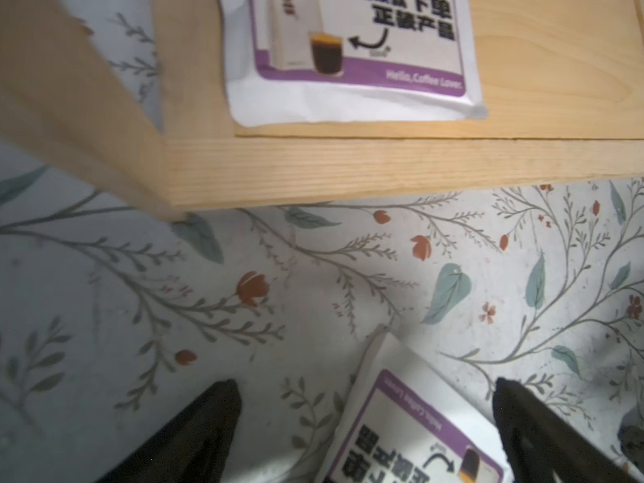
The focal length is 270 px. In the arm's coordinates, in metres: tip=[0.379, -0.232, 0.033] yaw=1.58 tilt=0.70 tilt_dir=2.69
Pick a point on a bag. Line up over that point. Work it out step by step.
Bag: pixel (342, 61)
Where the gripper would land: (347, 378)
Offset right in the picture ≈ -0.013 m
Offset up in the picture ≈ 0.105 m
Picture right, in the arm's axes = (cos(yaw), sin(yaw)) = (cos(1.58), sin(1.58)) = (-0.009, 1.000)
Picture up, in the arm's axes = (-sin(yaw), cos(yaw)) = (-1.000, -0.009)
Move = offset right × picture right + offset up × picture up = -0.013 × (-0.009, 1.000) + 0.105 × (-1.000, -0.009) = (-0.105, -0.014) m
Target = tip + move = (0.379, -0.232) + (-0.105, -0.014) = (0.274, -0.246) m
Length of the move = √((-0.105)² + (-0.014)²) = 0.106 m
Lined up before moving (within 0.02 m)? 0.106 ≥ 0.02, so no
